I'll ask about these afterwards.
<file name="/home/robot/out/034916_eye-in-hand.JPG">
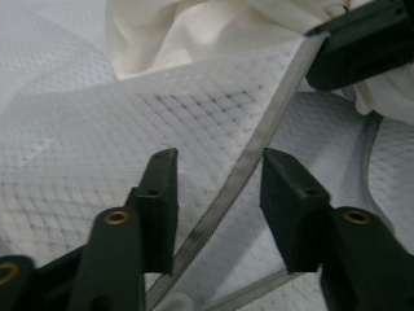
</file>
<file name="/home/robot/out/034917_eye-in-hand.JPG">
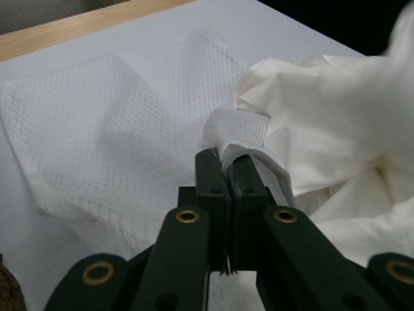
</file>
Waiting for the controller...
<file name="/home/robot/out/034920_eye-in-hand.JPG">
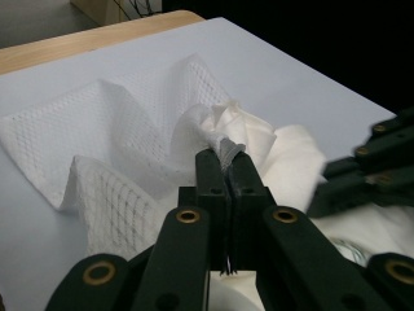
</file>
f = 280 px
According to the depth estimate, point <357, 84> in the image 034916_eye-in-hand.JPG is 14.8cm from the camera.
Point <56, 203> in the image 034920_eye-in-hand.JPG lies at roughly 22.3cm from the camera.
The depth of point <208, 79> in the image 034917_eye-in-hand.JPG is 32.5cm.
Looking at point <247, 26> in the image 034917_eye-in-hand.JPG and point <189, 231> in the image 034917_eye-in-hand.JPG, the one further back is point <247, 26> in the image 034917_eye-in-hand.JPG.
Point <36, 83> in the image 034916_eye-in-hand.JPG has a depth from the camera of 21.2cm.
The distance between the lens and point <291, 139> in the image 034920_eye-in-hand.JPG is 17.7cm.
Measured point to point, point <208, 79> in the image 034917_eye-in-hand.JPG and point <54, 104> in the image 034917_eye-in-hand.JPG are 16.7cm apart.
